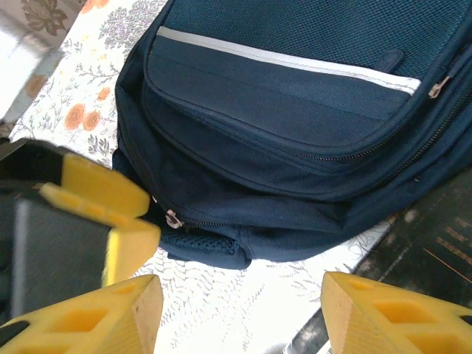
Input: Would you say the bag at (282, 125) is left or right of the gripper?
Output: right
Input: In this picture, how far from the camera is the bag?
Output: 189 mm
